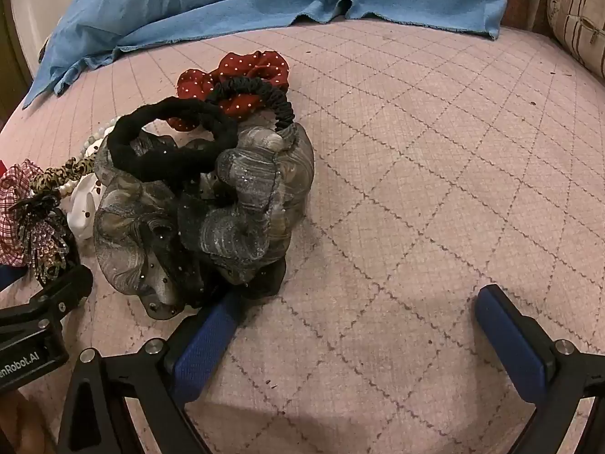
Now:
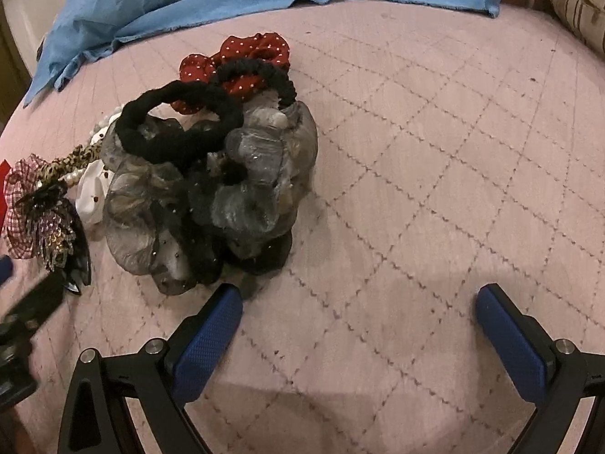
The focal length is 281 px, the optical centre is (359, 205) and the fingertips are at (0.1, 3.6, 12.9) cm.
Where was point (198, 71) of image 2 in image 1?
[195, 88]
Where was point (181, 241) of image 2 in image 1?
[168, 267]
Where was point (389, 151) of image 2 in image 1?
[388, 177]
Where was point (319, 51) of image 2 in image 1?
[318, 72]
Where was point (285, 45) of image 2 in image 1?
[285, 64]
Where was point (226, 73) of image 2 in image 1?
[224, 91]
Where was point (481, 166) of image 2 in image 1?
[481, 193]
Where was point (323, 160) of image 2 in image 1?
[319, 186]
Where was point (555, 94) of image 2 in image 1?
[554, 118]
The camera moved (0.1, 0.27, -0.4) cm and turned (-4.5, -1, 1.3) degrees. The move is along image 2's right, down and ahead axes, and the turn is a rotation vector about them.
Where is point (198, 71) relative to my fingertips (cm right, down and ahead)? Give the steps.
Same point in image 1: (195, 88)
Lens distortion: too large to triangulate
Depth by eye: about 15.5 cm
Right of the camera: about -11.2 cm
Down from the camera: about -9.3 cm
Offset = (right, down, depth) - fingertips = (-11.2, -9.3, 15.5) - (0.1, 3.6, 12.9) = (-11.3, -12.9, 2.6) cm
Is that point where the fingertips would close? no
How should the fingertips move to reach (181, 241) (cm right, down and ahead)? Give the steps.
Same point in image 1: (168, 267)
Lens distortion: too large to triangulate
Depth by eye: about 8.4 cm
Right of the camera: about -6.3 cm
Down from the camera: about 1.3 cm
Offset = (right, down, depth) - fingertips = (-6.3, 1.3, 8.4) - (0.1, 3.6, 12.9) = (-6.4, -2.3, -4.5) cm
Is that point where the fingertips would close? no
